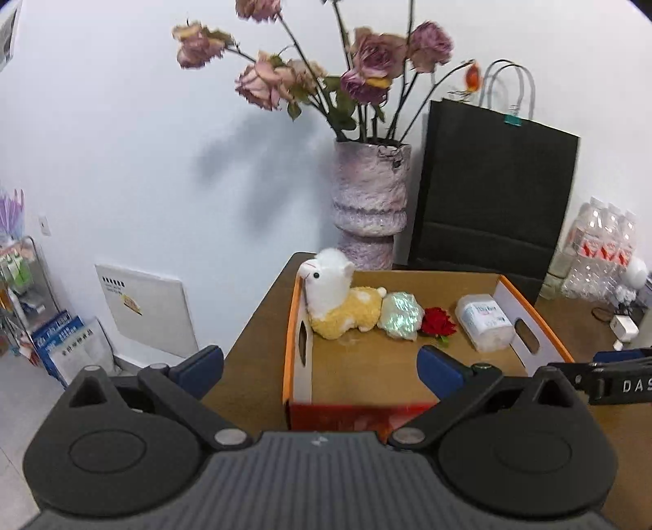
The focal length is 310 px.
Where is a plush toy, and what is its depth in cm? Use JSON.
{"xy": [338, 308], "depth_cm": 37.7}
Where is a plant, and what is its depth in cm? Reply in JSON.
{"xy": [377, 59], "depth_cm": 27.8}
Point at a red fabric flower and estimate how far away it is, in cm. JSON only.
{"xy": [435, 324], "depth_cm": 39.3}
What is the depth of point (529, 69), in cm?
36.9
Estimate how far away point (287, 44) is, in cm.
46.1
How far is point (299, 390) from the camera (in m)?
0.275
